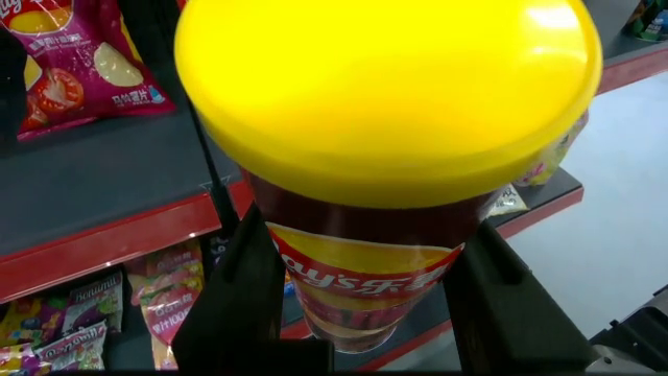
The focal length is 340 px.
> Find the depth of the surface at column 104, row 310. (in centimeters)
65.4 cm.
> Tell me how far into the scene the surface at column 655, row 225 sits, measured from the camera. (in centimeters)
156.1 cm.
> Based on this photo, what's the distance between the surface at column 651, row 127 and the surface at column 65, row 153 (centimeters)?
278.1 cm.
> Depth-wise, which is further back, the surface at column 651, row 127 or the surface at column 660, row 54?
The surface at column 651, row 127.
